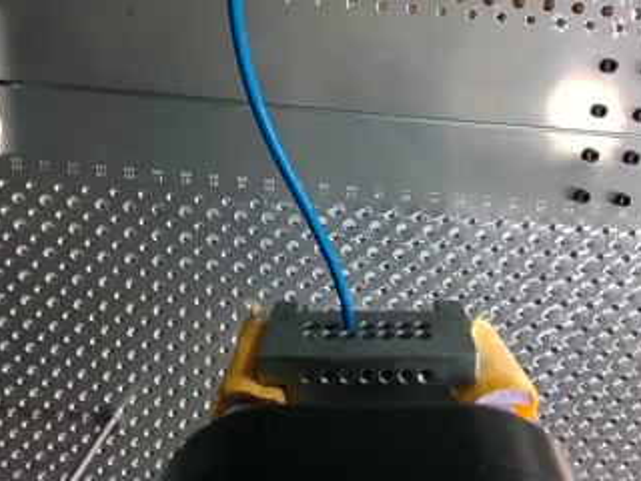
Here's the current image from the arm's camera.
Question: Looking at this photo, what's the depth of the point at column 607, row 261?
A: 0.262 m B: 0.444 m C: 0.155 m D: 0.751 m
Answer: B

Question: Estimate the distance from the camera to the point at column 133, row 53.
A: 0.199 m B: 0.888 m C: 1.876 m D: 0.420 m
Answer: D

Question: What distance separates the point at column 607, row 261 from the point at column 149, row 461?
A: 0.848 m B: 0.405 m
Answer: B

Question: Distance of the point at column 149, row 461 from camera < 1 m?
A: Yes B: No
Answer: A

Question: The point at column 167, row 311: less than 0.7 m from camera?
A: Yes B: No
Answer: A

